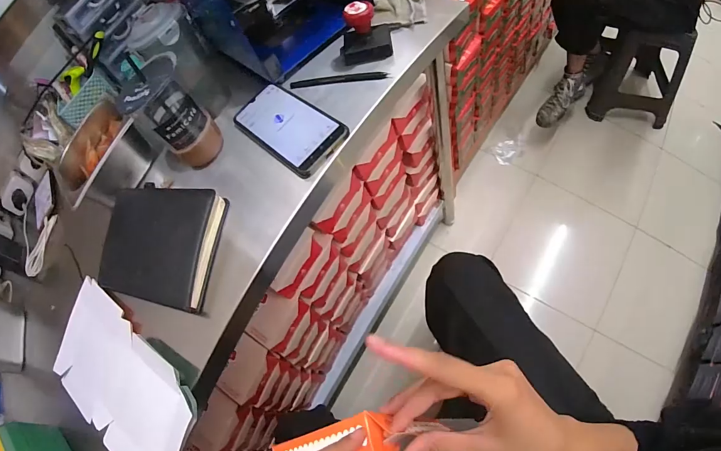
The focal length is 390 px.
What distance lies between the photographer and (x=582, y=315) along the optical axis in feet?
3.428

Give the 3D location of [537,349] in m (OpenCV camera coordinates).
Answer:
(0.264, 0.189, 0.517)

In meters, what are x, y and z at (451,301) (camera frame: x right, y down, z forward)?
(0.142, 0.119, 0.587)

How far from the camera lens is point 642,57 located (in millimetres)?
1273

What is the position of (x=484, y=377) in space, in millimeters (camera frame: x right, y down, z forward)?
(72, 91, 209)

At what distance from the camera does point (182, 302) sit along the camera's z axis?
1.313 ft

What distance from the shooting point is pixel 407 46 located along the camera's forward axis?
0.479m

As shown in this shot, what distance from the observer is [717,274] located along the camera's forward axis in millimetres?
833

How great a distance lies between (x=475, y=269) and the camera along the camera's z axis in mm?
600

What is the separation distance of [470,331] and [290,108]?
0.400 m

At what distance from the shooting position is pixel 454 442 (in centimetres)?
21.4

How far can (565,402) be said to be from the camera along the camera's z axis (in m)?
0.444

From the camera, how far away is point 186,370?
389 mm

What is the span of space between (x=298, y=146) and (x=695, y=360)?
1148mm
